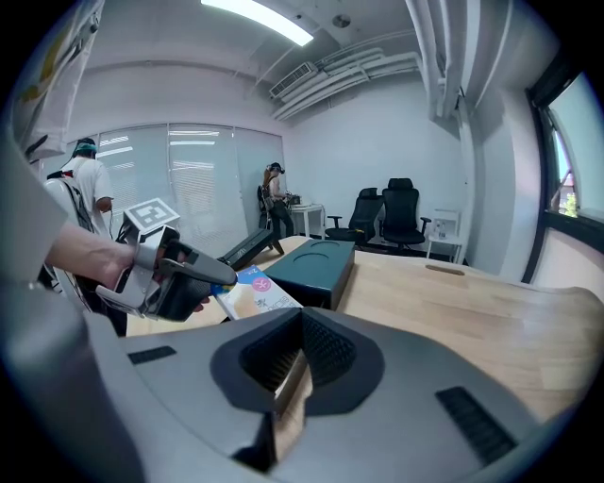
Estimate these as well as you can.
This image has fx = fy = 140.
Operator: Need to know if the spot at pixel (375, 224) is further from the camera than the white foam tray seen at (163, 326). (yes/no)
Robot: This image doesn't seem to have a white foam tray in it.
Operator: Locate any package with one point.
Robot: (258, 290)
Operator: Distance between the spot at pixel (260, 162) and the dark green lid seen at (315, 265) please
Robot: About 2.90 meters apart.
